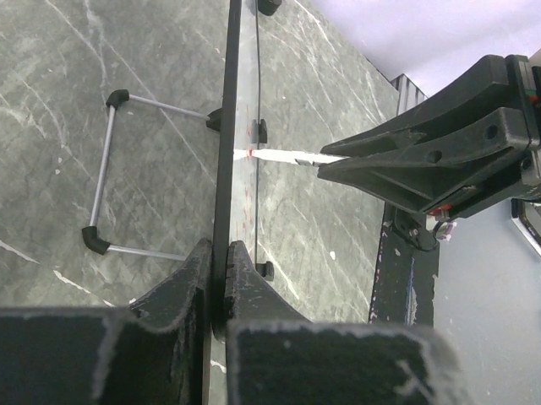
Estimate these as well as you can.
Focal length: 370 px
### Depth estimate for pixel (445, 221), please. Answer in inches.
10.7in.

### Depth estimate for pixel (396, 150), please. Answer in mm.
244mm.

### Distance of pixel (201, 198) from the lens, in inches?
13.8in.

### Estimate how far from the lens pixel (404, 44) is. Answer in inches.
28.2in.

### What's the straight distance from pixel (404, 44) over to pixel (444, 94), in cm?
55.5cm.

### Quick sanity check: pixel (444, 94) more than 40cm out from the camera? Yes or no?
No.

